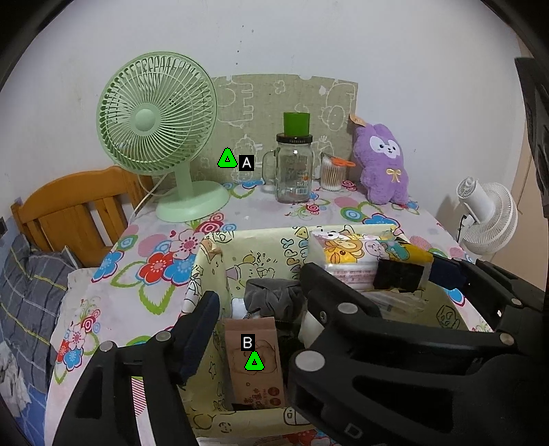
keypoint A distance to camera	508 mm.
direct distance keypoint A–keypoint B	491 mm.
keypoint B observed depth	137 mm.
